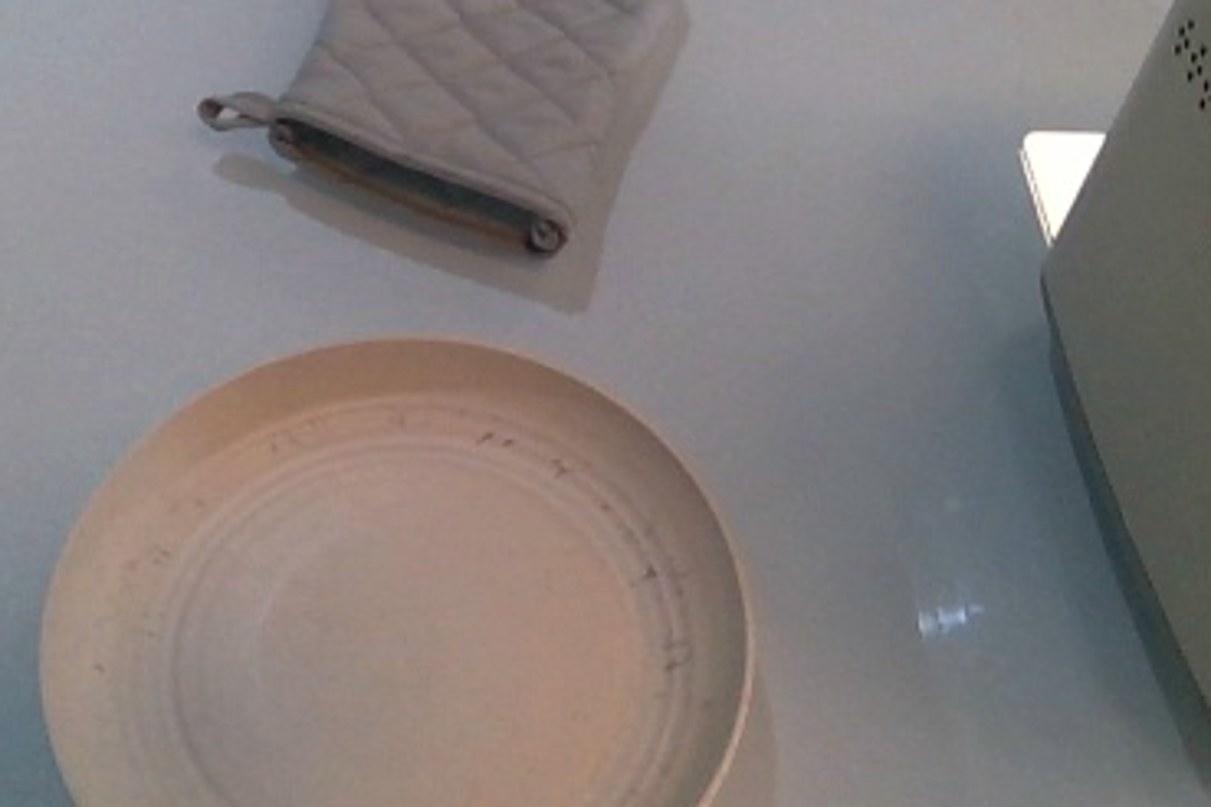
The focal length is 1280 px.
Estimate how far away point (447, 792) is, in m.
0.405
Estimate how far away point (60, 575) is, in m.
0.429
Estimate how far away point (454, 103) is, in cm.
57.3
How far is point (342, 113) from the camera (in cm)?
56.9
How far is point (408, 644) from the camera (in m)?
0.431
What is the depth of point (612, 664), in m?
0.430
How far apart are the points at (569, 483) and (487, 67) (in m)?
0.224
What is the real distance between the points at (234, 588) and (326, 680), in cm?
4.9
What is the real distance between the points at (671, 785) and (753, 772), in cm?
4.8
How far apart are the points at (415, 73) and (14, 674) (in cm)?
31.4
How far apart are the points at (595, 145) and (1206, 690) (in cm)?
31.6
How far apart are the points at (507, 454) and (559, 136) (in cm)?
15.7
